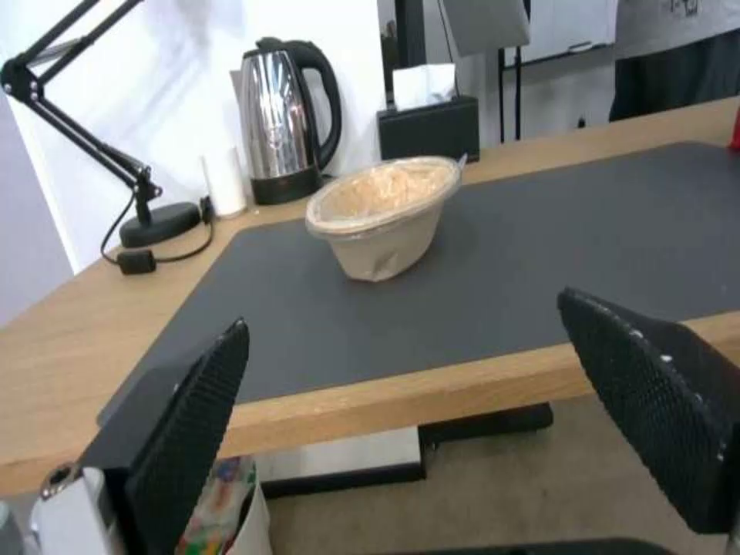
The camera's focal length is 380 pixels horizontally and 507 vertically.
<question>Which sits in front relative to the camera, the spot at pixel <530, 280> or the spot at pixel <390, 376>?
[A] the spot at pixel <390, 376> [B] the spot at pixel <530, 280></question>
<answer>[A]</answer>
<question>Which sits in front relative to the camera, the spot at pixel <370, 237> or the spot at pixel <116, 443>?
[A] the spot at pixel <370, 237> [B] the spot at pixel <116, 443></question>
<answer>[B]</answer>
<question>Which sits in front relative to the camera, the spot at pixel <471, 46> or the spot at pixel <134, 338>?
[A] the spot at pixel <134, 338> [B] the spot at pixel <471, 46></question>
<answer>[A]</answer>
